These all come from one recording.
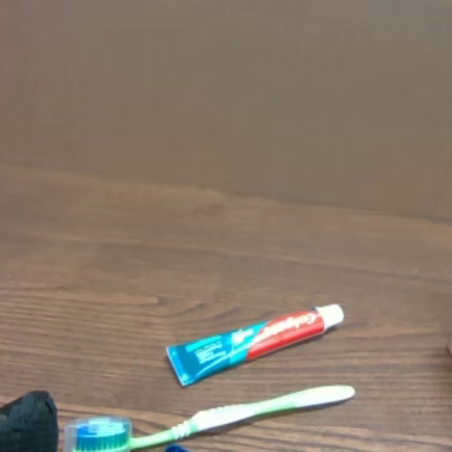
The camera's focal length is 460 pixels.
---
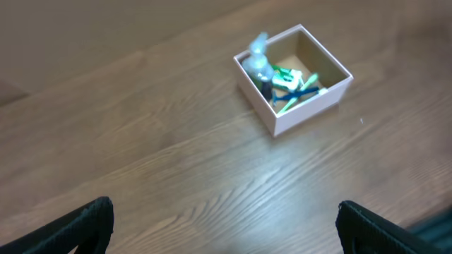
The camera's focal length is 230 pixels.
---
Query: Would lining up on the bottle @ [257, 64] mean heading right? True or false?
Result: True.
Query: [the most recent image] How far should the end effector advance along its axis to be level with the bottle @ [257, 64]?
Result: Around 424 mm.
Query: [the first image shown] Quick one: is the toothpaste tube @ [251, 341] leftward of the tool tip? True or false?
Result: True.
